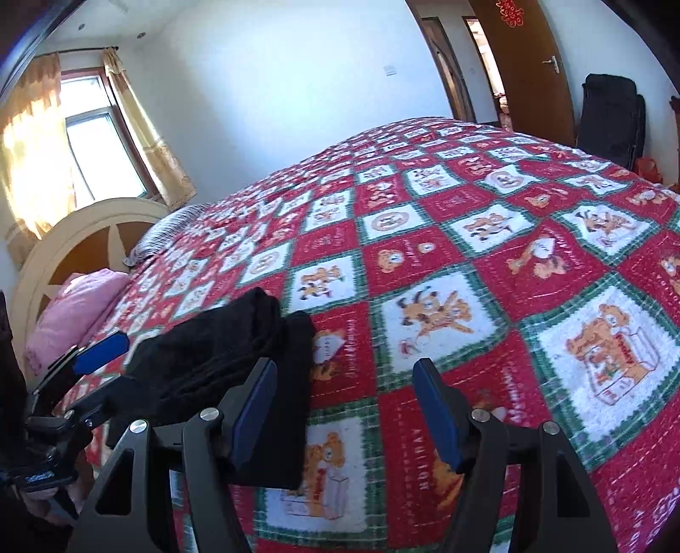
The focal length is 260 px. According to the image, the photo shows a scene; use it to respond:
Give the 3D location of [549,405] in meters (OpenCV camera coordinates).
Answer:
(0.097, 0.053, 0.085)

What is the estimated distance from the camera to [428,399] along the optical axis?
0.296 ft

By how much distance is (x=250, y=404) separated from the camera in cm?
8.0

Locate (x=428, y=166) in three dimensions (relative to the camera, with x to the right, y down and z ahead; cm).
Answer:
(17.4, -25.4, 46.6)

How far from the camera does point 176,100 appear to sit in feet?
5.354

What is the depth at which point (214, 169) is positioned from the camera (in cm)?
214.8

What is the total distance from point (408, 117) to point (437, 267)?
2.333 metres

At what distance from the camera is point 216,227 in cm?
75.3

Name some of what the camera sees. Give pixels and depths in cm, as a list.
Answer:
- bed (489,264): 19.2 cm

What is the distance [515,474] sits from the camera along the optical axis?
8.0 cm

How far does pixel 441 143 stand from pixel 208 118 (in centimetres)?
233.3

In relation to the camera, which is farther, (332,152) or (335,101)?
(335,101)

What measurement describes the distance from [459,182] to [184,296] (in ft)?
1.773

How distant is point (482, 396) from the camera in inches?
4.59

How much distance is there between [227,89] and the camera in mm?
1674

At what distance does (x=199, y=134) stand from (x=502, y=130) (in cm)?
252.5

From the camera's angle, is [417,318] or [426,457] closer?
[426,457]

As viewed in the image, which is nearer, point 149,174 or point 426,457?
point 426,457
